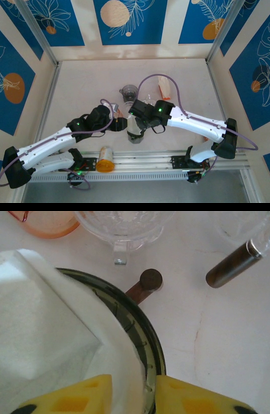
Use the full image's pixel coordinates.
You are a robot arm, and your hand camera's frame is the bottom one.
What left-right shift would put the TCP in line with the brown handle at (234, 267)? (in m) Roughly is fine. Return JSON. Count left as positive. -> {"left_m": -0.09}
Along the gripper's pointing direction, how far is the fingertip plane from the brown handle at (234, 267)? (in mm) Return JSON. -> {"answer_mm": 119}
